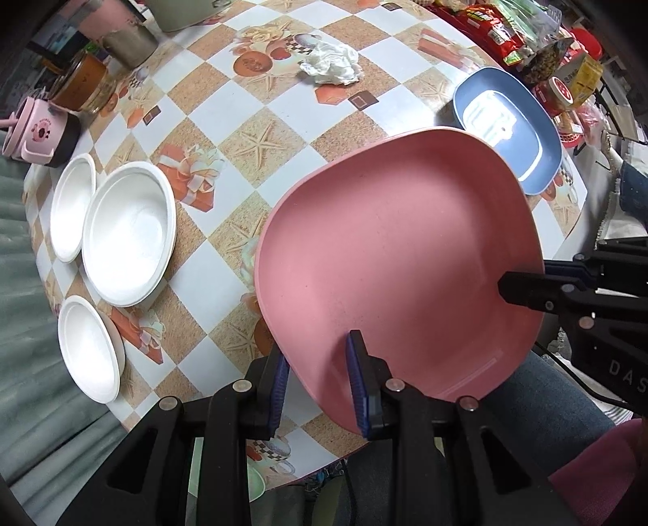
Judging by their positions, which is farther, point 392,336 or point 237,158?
point 237,158

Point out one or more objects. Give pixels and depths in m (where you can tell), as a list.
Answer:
- pink square plate (401,259): 0.141 m
- pink mug (41,130)
- jar (81,83)

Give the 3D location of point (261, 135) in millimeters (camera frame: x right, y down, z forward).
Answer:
(-57, -138, 213)

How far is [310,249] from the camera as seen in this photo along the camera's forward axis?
129 mm

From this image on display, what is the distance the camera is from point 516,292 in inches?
4.58

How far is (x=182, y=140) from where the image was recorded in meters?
0.213

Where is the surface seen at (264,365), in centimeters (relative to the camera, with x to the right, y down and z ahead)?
(-2.3, 3.8, 9.8)

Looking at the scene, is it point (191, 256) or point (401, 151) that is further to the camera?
point (191, 256)

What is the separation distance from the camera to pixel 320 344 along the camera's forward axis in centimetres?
13.1

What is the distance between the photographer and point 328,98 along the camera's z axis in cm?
20.8

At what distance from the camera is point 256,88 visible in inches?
8.18

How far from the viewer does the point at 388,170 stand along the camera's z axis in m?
0.121

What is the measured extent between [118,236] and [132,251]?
0.103ft

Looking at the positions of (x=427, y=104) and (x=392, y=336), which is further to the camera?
(x=427, y=104)

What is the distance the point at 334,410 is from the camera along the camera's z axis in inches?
4.66

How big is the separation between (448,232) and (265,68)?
0.860 ft

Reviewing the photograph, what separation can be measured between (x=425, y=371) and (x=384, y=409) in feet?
0.288
